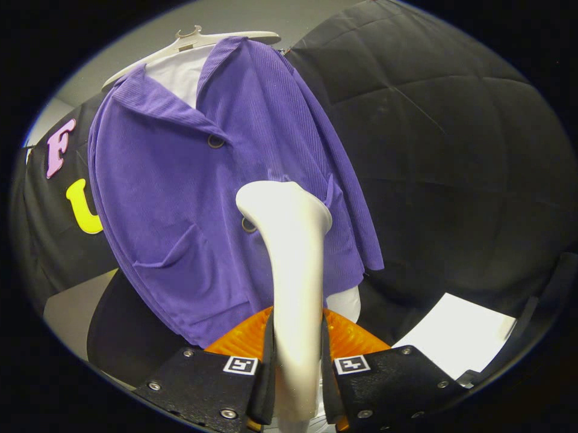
### Tell me the distance between the purple ribbed jacket at (x=188, y=198) and the black padded wall at (x=447, y=151). (Unit: millimetres) Answer in JSON.
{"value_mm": 640}

### Tell me if the black padded wall at (x=447, y=151) is beyond 300 mm from the camera. Answer in JSON.
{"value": true}

### Figure out the depth difference between point (x=354, y=130) and the closer point (x=456, y=254)
(Unit: millimetres) Answer in JSON.
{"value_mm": 208}

### please estimate depth for point (x=421, y=148)
(Unit: millimetres) Answer in JSON.
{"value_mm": 475}

### Depth to the purple ribbed jacket at (x=188, y=198), please. (Unit: millimetres) Answer in JSON.
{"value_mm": 222}

